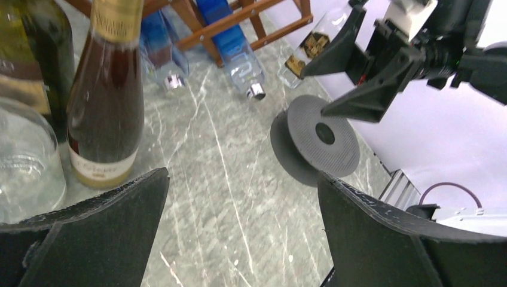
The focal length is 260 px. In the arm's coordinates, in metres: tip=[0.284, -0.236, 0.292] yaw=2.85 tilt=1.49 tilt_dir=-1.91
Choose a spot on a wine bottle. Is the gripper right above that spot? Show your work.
Wine bottle: pixel (36, 32)
Where the gripper would land: (152, 256)
Error right in the picture ≈ -0.162 m
Error up in the picture ≈ 0.131 m
Picture right, in the arm's axes = (cos(yaw), sin(yaw)) = (cos(2.85), sin(2.85)) = (-0.958, 0.287)
Picture up, in the arm's axes = (-sin(yaw), cos(yaw)) = (-0.287, -0.958)
Move = error right · picture right + error up · picture up = -0.162 · (-0.958, 0.287) + 0.131 · (-0.287, -0.958) = (0.118, -0.172) m
Target = tip + move = (0.284, -0.236) + (0.118, -0.172) = (0.402, -0.408) m
Distance to move = √(0.118² + (-0.172)²) = 0.209 m
Lined up (within 0.02 m)? 0.209 ≥ 0.02, so no
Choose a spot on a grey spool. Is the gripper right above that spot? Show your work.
Grey spool: pixel (314, 140)
Where the gripper would land: (152, 256)
Error right in the picture ≈ 0.254 m
Error up in the picture ≈ 0.234 m
Picture right, in the arm's axes = (cos(yaw), sin(yaw)) = (cos(2.85), sin(2.85)) = (-0.958, 0.287)
Picture up, in the arm's axes = (-sin(yaw), cos(yaw)) = (-0.287, -0.958)
Move = error right · picture right + error up · picture up = 0.254 · (-0.958, 0.287) + 0.234 · (-0.287, -0.958) = (-0.310, -0.151) m
Target = tip + move = (0.284, -0.236) + (-0.310, -0.151) = (-0.026, -0.387) m
Distance to move = √((-0.310)² + (-0.151)²) = 0.345 m
Lined up (within 0.02 m)? 0.345 ≥ 0.02, so no
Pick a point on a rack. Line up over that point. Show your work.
Rack: pixel (243, 13)
Where the gripper would land: (152, 256)
Error right in the picture ≈ 0.042 m
Error up in the picture ≈ 0.381 m
Picture right, in the arm's axes = (cos(yaw), sin(yaw)) = (cos(2.85), sin(2.85)) = (-0.958, 0.287)
Picture up, in the arm's axes = (-sin(yaw), cos(yaw)) = (-0.287, -0.958)
Move = error right · picture right + error up · picture up = 0.042 · (-0.958, 0.287) + 0.381 · (-0.287, -0.958) = (-0.150, -0.353) m
Target = tip + move = (0.284, -0.236) + (-0.150, -0.353) = (0.134, -0.589) m
Distance to move = √((-0.150)² + (-0.353)²) = 0.384 m
Already lined up (within 0.02 m)? 0.384 ≥ 0.02, so no
